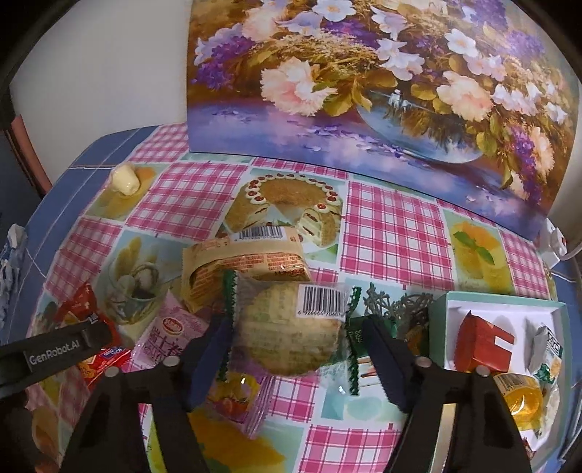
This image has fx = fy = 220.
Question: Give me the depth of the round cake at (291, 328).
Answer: 10.5 centimeters

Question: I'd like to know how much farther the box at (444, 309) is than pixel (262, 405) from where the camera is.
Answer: 2.4 centimeters

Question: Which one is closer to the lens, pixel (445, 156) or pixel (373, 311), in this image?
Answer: pixel (373, 311)

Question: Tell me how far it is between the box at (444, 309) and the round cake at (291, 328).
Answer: 11.9 centimeters

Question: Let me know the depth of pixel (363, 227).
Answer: 21.3 centimeters

